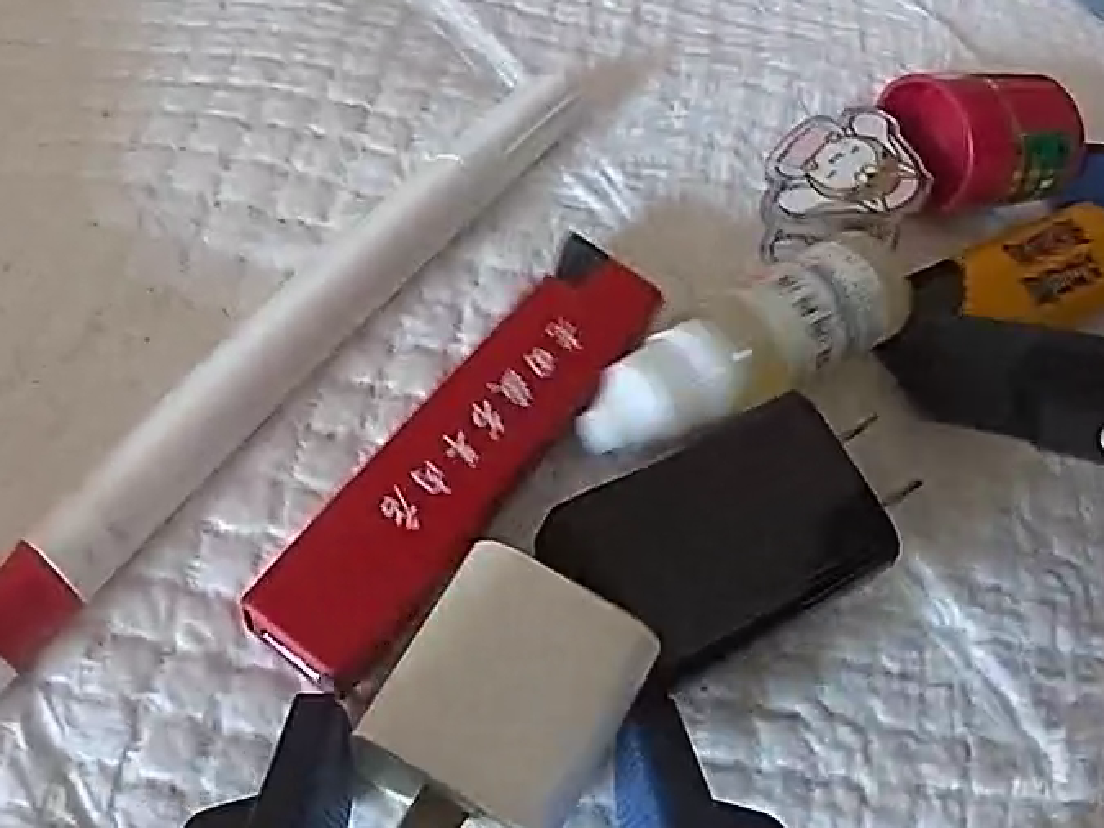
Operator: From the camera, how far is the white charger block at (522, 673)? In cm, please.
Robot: Roughly 10.8cm.
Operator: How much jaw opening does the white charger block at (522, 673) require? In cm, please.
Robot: Roughly 2.4cm.
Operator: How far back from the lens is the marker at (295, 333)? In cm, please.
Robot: Roughly 14.2cm.
